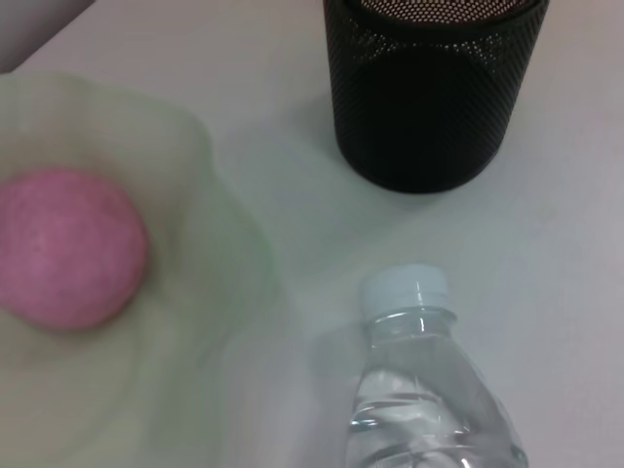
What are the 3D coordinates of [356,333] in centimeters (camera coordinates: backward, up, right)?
(-24.9, -4.1, 2.1)

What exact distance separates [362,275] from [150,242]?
3.78 inches

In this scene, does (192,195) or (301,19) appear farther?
(301,19)

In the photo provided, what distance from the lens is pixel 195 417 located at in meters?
0.242

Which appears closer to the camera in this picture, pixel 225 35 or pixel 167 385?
pixel 167 385

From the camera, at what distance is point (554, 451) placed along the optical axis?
0.727 feet

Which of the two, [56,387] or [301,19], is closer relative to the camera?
[56,387]

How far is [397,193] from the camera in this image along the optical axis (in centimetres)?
27.5

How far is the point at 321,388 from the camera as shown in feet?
0.792

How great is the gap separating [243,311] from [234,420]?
0.045 meters

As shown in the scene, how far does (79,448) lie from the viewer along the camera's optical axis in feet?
0.797

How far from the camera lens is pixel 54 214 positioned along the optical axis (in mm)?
223

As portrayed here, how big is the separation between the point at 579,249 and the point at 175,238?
0.172 metres

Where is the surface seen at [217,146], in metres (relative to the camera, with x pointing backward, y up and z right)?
(-0.298, 0.045, -0.044)

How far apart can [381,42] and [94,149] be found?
5.39 inches

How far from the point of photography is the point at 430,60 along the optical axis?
19.3 centimetres

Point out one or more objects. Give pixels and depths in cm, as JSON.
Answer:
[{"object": "peach", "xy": [63, 249], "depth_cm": 22.2}]

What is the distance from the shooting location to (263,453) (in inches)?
9.19
